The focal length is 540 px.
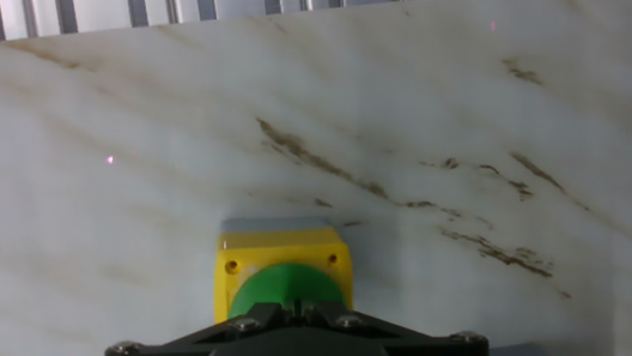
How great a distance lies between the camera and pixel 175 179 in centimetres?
33.5

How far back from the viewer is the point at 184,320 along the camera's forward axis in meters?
0.358

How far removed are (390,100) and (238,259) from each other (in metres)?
0.141

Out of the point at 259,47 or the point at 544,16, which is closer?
the point at 259,47

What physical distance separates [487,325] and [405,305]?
0.215 ft

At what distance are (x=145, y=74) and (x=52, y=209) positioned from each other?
0.328 feet

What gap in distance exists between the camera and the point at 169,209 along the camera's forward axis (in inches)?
13.36

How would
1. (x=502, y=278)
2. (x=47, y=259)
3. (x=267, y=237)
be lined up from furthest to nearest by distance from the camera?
(x=502, y=278)
(x=47, y=259)
(x=267, y=237)

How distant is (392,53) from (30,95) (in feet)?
0.711

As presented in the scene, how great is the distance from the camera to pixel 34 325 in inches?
13.54

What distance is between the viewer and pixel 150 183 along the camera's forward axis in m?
0.333

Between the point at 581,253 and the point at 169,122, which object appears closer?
the point at 169,122

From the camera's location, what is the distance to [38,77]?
1.013 ft

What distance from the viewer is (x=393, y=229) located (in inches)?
14.43

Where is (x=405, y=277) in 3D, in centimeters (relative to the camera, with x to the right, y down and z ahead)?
(6.1, 6.8, 37.7)

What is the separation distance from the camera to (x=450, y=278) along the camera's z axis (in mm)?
382

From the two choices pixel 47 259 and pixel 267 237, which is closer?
pixel 267 237

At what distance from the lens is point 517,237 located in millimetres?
382

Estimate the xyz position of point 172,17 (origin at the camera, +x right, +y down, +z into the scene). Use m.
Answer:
(-0.084, -0.094, 0.314)

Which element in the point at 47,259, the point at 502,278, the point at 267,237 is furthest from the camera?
the point at 502,278

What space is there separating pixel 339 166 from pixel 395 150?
0.126 ft

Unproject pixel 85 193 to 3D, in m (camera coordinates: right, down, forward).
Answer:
(-0.140, 0.009, 0.329)

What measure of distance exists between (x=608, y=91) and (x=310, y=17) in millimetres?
207
